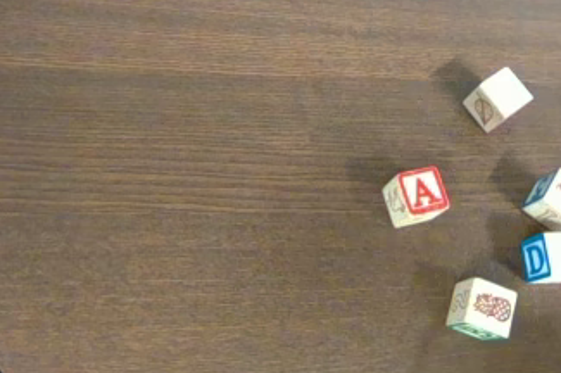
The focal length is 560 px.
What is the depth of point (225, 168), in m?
0.386
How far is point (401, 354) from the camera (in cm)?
36.5
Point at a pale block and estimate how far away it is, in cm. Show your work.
Pixel: (484, 303)
Opposite edges: (474, 335), (490, 282)
Apparent size = sqrt((490 - 474)^2 + (335 - 282)^2) = 55 px
Actual size: about 3.5 cm
Distance = focal length * actual size / apparent size = 560 * 3.5 / 55 = 35.6 cm
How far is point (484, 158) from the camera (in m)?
0.423
